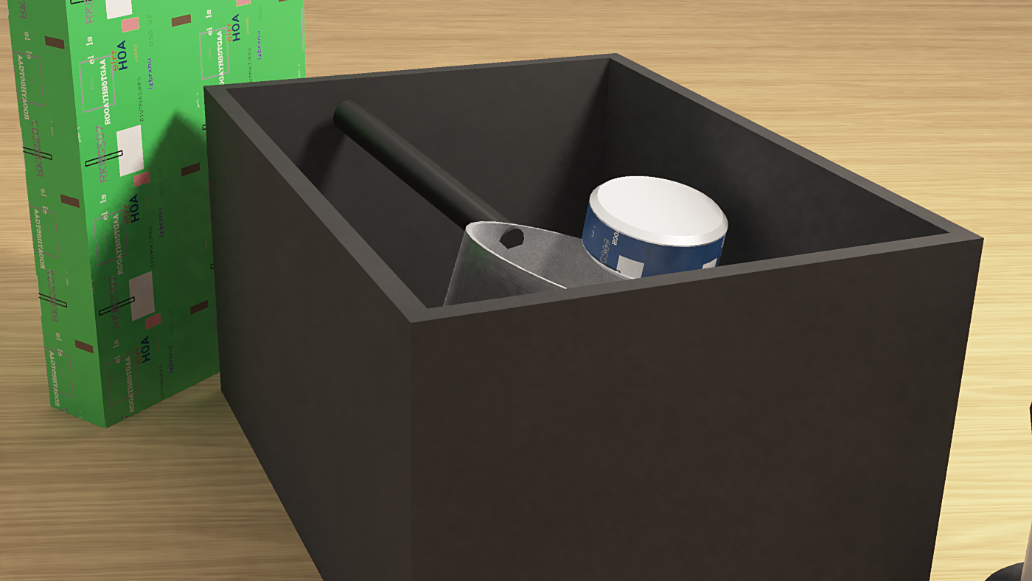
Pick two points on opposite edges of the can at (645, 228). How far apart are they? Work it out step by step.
Real span ~ 8.2 cm
Endpoints: (586, 217), (723, 244)
Span in pixels = sqrt((723 - 586)**2 + (244 - 217)**2) = 140 px
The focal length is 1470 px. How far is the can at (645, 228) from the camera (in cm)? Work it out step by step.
Distance from the camera = focal length * real span / span in pixels = 1470 * 8.2 / 140 = 86.1 cm
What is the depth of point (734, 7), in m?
2.29
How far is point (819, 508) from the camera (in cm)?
74.8
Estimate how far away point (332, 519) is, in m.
0.78
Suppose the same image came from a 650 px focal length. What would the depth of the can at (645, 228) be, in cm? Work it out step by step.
Distance from the camera = focal length * real span / span in pixels = 650 * 8.2 / 140 = 38.1 cm
